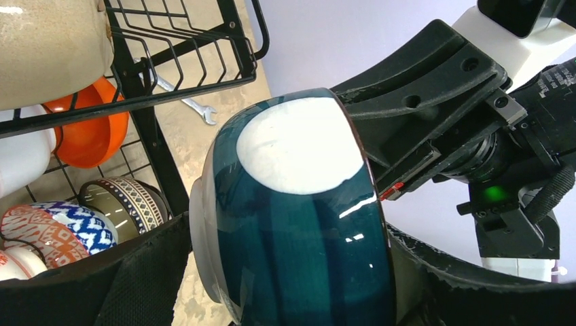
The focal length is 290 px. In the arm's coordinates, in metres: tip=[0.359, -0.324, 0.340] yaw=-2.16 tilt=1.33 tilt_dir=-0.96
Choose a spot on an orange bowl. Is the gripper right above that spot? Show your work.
Orange bowl: at (90, 138)
Spot straight below the gripper: (86, 230)
Gap right in the image: about 0.005 m
Gap up in the image: about 0.100 m
Image right, in the arm's axes = (cos(yaw), sin(yaw)) = (cos(-2.16), sin(-2.16)) = (-0.556, -0.831)
Image up, in the arm's axes = (-sin(yaw), cos(yaw)) = (0.831, -0.556)
Move = gap right * image right + gap up * image up = 0.005 * (-0.556, -0.831) + 0.100 * (0.831, -0.556) = (0.080, -0.060) m
Goal = tip + move = (0.359, -0.324) + (0.080, -0.060) = (0.439, -0.384) m
Distance to move = sqrt(0.080^2 + (-0.060)^2) = 0.100 m
Lined up (within 0.02 m)? 0.100 >= 0.02, so no
